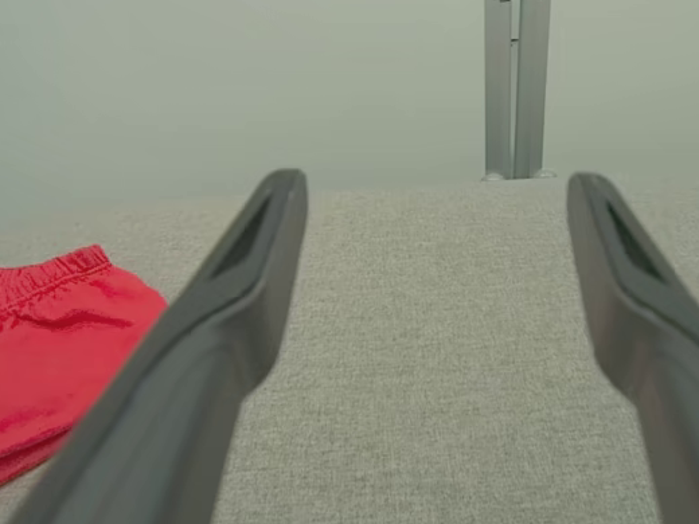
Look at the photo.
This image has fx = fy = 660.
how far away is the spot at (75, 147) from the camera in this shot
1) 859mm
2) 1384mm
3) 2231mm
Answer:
1
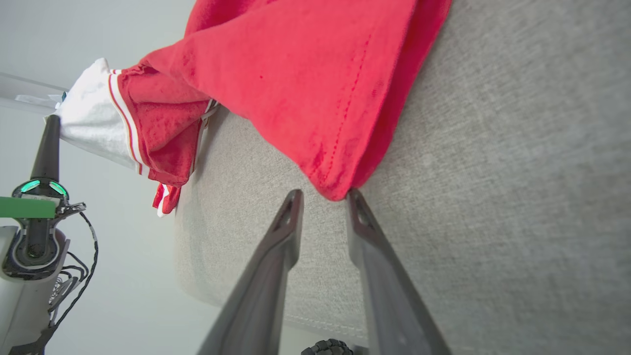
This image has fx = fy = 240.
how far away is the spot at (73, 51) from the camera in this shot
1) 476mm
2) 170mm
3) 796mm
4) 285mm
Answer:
3
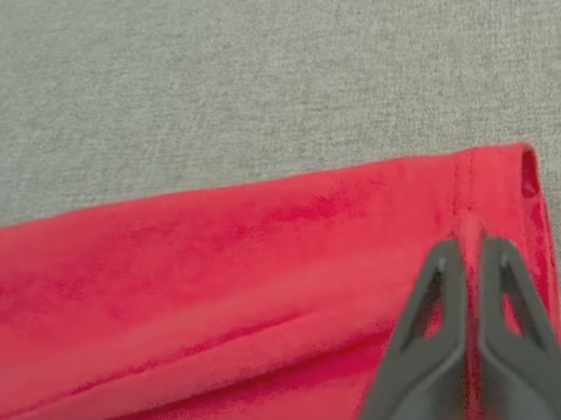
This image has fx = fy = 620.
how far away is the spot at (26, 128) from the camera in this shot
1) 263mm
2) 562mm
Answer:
1
